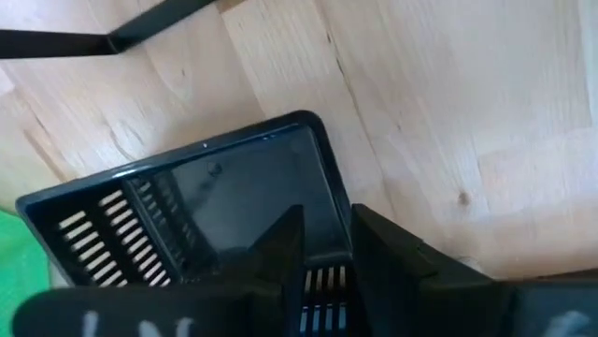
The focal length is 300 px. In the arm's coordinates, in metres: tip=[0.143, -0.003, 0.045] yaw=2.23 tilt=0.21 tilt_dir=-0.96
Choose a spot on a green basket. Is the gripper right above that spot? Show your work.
Green basket: at (23, 258)
Where the gripper would land: (341, 164)
Gap right in the picture ~ -0.214 m
Gap up in the picture ~ -0.077 m
Picture right, in the arm's axes = (cos(yaw), sin(yaw)) = (cos(2.23), sin(2.23)) = (-0.612, 0.790)
Picture up, in the arm's axes = (-sin(yaw), cos(yaw)) = (-0.790, -0.612)
Move = gap right * picture right + gap up * picture up = -0.214 * (-0.612, 0.790) + (-0.077) * (-0.790, -0.612) = (0.192, -0.122) m
Goal = tip + move = (0.143, -0.003) + (0.192, -0.122) = (0.335, -0.125) m
Length of the move = sqrt(0.192**2 + (-0.122)**2) = 0.227 m
Lined up (within 0.02 m)? 0.227 >= 0.02, so no
